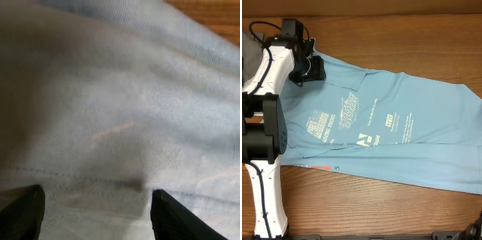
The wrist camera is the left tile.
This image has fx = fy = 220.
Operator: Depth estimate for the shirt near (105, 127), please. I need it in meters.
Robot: 0.102 meters, roughly.
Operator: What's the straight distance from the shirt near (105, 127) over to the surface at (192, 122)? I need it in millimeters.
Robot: They're about 47 millimeters apart.
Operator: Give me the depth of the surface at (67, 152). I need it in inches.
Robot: Around 3.8 inches.
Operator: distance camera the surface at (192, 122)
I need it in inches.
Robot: Looks like 4.6 inches.
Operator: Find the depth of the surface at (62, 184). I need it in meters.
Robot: 0.100 meters or so.
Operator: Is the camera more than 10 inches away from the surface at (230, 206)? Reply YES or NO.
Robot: NO
